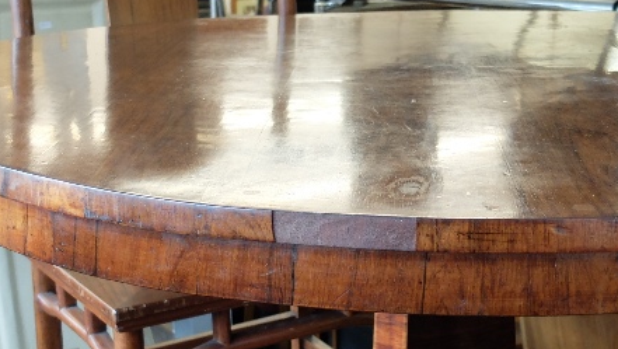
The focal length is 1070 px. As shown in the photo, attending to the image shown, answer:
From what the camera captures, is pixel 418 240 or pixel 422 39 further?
pixel 422 39

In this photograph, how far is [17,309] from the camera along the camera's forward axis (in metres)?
2.20

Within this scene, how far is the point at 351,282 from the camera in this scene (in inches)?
28.9

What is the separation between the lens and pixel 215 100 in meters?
1.11

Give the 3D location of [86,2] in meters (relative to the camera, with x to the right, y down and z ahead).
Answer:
(-0.49, -0.38, 2.46)

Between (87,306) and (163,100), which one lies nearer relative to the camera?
(163,100)

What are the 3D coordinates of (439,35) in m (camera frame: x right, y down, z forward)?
(0.20, -0.22, 1.65)

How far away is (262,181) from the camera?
0.79m

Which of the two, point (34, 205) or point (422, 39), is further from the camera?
point (422, 39)

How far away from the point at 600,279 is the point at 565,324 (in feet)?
3.75

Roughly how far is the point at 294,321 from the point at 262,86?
57 cm

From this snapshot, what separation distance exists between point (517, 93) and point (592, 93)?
0.26 ft

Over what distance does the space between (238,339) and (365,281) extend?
91 cm

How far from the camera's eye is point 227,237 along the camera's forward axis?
747 mm

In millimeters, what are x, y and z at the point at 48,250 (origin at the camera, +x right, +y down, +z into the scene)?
(-201, 59, 849)

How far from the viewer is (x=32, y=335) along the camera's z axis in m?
2.22

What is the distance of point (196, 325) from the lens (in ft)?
8.39

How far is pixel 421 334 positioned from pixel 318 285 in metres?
0.47

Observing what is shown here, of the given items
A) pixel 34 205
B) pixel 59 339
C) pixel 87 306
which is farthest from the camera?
pixel 59 339

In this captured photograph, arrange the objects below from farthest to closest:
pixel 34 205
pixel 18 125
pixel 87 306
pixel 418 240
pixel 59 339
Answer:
pixel 59 339
pixel 87 306
pixel 18 125
pixel 34 205
pixel 418 240

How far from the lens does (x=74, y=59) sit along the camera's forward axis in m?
1.39

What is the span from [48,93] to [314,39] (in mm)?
569

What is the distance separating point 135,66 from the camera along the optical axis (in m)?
1.34
